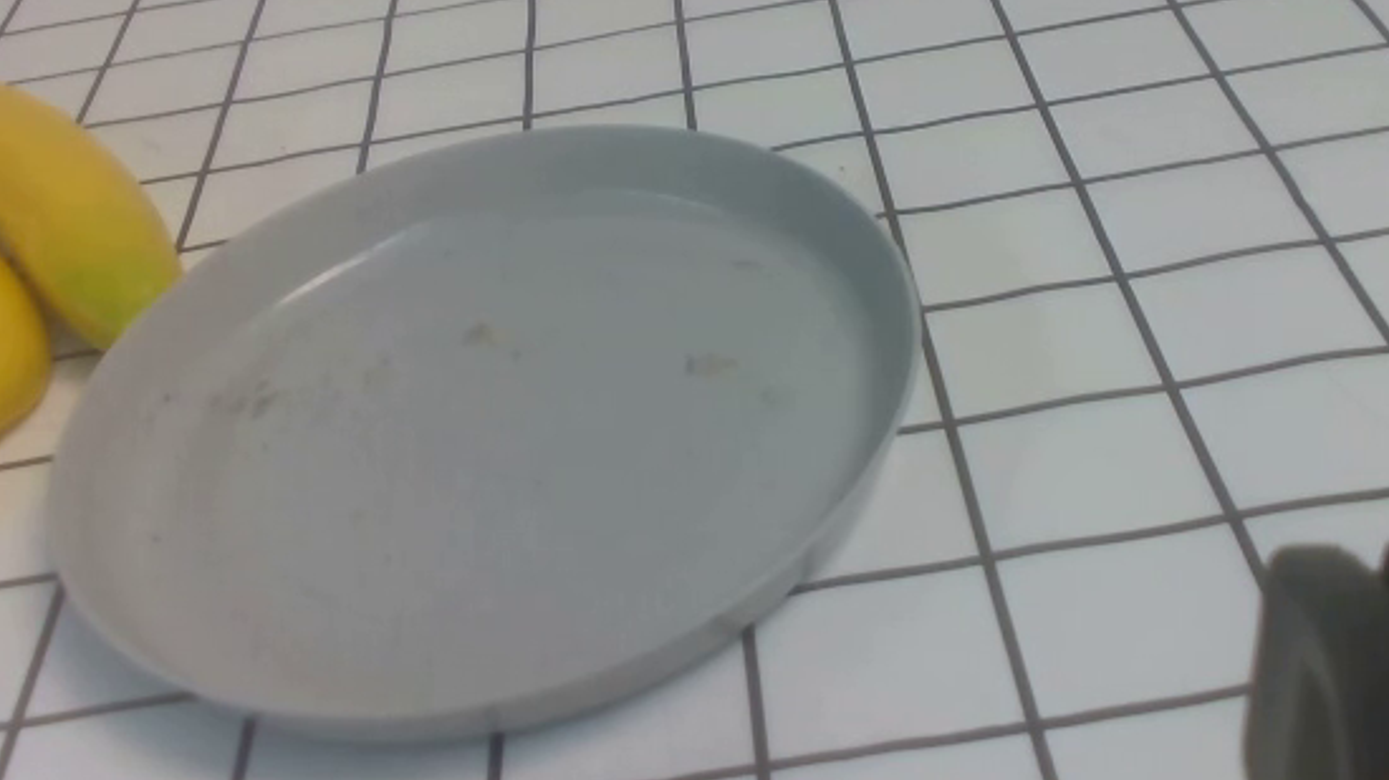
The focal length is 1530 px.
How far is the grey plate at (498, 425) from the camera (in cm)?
31.5
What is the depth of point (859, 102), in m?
0.437
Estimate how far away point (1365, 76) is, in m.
0.412
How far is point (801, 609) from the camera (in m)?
0.298
